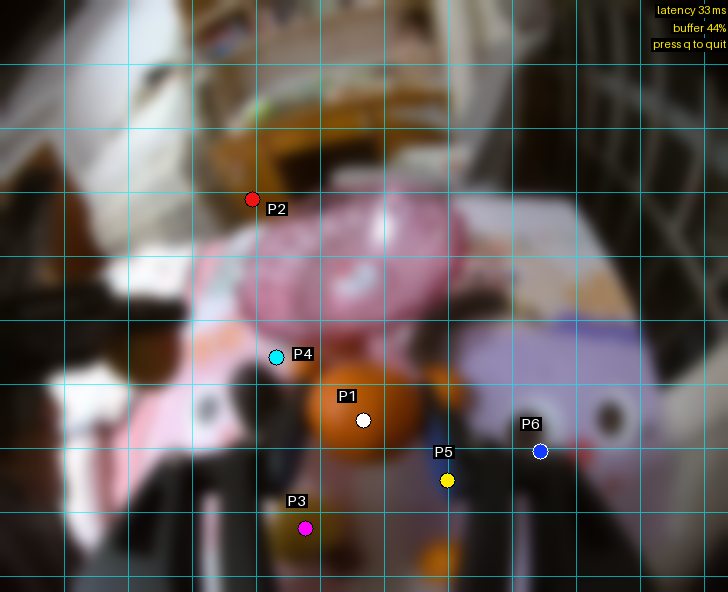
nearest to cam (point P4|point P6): Point P6
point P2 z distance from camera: 132.1 centimeters
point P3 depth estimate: 15.1 centimeters
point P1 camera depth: 8.5 centimeters
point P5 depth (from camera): 6.9 centimeters
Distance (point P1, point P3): 14.1 centimeters
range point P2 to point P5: 155.1 centimeters
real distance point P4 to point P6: 30.4 centimeters
